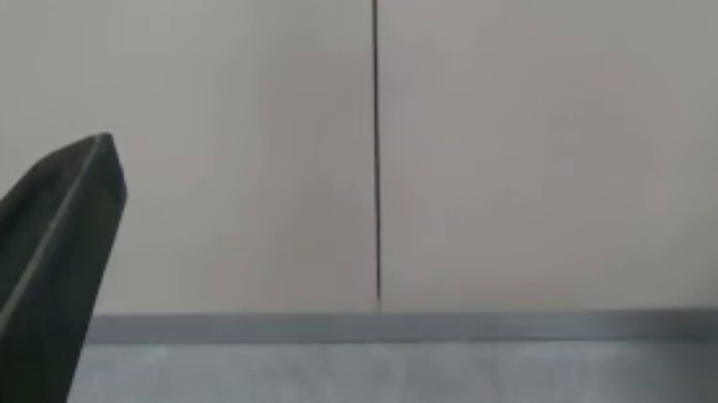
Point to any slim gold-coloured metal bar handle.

no slim gold-coloured metal bar handle in this image

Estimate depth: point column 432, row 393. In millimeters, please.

890

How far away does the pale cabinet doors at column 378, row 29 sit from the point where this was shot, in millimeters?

614

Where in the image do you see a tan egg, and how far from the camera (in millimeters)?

no tan egg in this image

